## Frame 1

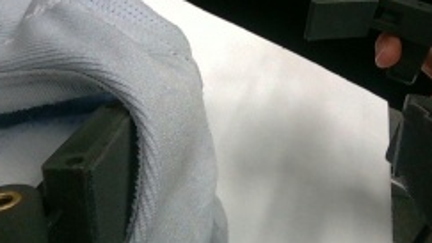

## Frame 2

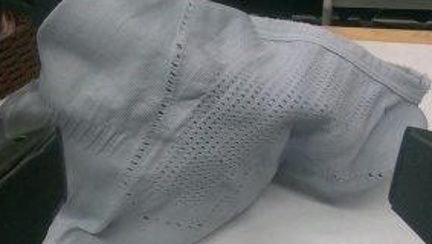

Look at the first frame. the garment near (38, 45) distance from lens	92 millimeters
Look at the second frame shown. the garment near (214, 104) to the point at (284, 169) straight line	104 millimeters
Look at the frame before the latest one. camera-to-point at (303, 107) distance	346 millimeters
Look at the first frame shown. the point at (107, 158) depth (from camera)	77 millimeters
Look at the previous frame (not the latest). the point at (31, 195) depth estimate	69 millimeters
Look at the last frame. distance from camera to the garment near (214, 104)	169 millimeters
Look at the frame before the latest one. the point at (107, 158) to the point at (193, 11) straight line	333 millimeters
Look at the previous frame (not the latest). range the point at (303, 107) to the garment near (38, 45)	281 millimeters
